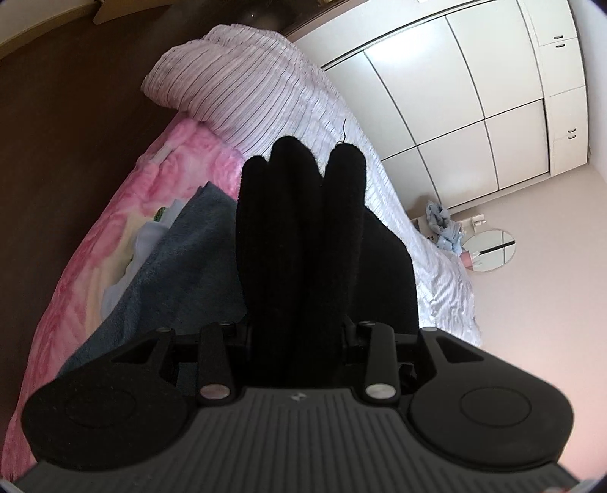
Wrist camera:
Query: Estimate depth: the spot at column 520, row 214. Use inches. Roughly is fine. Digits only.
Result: 76
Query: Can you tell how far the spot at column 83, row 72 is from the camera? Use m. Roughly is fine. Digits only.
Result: 0.69
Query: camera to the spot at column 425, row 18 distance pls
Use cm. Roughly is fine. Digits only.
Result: 112
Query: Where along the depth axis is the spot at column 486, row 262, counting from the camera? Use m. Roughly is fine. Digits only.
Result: 1.93
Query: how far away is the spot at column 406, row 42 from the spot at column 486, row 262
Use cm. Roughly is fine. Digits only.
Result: 174
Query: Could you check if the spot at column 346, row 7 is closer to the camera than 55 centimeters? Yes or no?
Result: No
